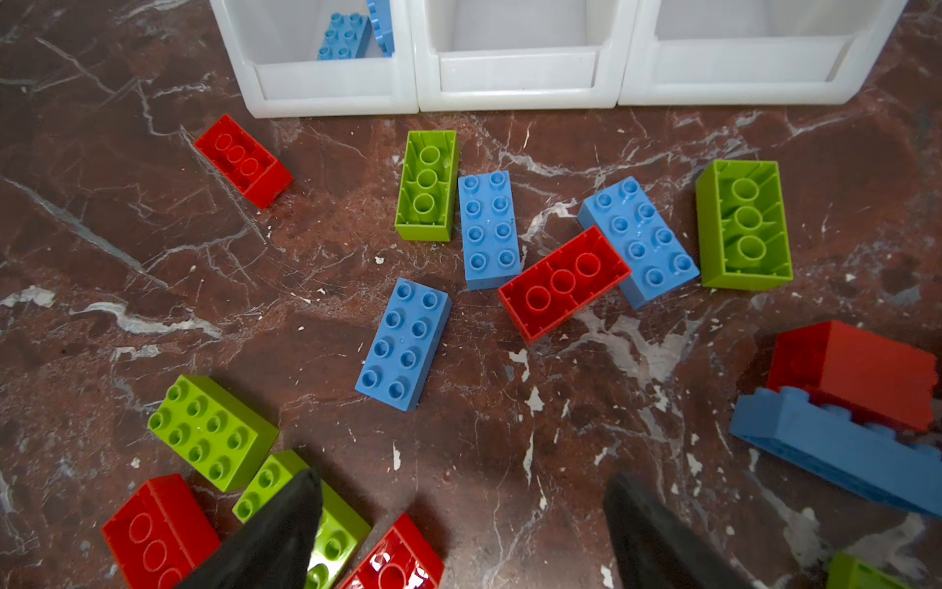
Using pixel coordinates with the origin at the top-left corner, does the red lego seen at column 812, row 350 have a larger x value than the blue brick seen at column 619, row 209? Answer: yes
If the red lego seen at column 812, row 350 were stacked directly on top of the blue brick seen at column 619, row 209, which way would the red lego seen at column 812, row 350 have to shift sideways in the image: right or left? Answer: left
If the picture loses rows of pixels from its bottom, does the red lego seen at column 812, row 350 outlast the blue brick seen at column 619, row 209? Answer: no
